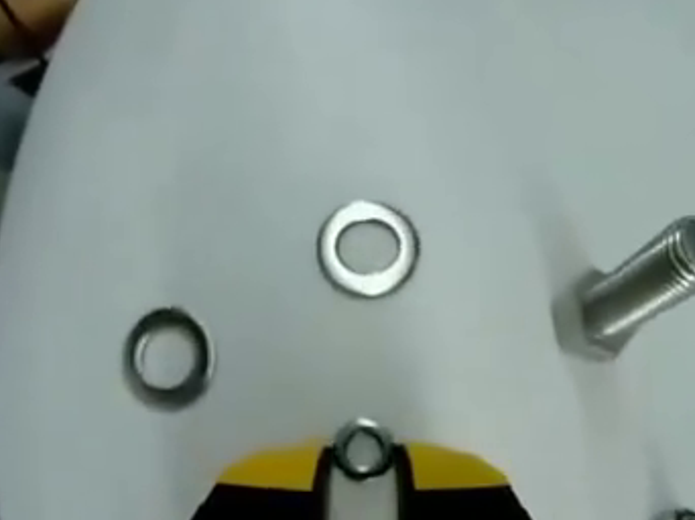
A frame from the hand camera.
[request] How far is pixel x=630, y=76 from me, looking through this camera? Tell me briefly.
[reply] The depth of pixel x=630, y=76 is 19 cm.
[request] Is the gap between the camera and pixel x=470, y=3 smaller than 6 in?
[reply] nope
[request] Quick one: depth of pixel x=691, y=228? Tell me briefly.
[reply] From the lens, pixel x=691, y=228 is about 8 cm away.
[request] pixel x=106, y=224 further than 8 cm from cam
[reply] yep
